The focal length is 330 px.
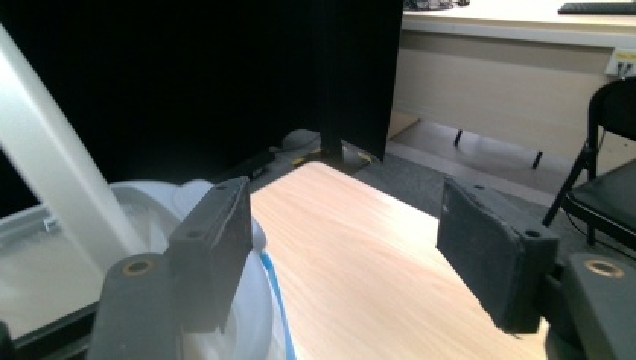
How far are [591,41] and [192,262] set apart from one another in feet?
5.029

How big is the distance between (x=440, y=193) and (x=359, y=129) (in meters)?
0.520

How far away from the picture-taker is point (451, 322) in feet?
1.251

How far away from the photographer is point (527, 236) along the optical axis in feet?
0.220

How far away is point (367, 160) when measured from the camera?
77.19 inches

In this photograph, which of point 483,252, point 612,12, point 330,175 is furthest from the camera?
point 612,12

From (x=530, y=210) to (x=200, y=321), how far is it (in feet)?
5.738

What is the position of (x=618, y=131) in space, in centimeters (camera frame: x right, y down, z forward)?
(71.2, -11.6, 78.3)

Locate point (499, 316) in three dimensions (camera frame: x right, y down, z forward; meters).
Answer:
(0.041, 0.031, 0.074)

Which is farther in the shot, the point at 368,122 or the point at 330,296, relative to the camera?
the point at 368,122

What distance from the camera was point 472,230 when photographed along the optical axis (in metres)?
0.085

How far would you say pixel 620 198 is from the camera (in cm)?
86.8

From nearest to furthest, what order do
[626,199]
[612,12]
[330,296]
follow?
1. [330,296]
2. [626,199]
3. [612,12]

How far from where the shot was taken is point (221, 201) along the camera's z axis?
86 mm

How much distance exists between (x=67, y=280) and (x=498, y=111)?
1640 millimetres

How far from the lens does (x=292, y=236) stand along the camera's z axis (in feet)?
1.710

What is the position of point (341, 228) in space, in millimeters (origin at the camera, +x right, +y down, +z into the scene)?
(37, 77, 527)

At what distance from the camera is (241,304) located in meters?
0.130

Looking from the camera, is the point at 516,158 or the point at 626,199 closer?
the point at 626,199

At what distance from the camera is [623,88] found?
719 millimetres

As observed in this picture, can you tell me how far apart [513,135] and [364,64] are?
2.456 ft

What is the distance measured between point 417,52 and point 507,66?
0.408 meters

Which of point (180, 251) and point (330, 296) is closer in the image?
point (180, 251)
